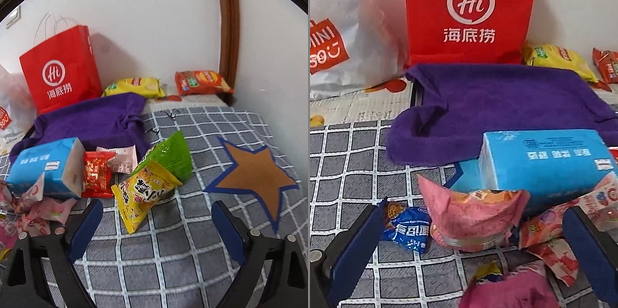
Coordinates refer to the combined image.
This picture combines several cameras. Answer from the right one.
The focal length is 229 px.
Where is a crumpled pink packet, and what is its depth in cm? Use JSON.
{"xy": [474, 213], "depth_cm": 17.6}
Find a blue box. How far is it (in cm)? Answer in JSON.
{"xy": [545, 163], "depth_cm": 22.4}
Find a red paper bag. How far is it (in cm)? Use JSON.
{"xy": [470, 1], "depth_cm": 34.4}
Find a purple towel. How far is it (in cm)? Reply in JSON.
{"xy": [507, 102], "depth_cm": 39.0}
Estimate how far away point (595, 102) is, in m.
0.38
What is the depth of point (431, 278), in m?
0.19
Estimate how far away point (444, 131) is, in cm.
32.2
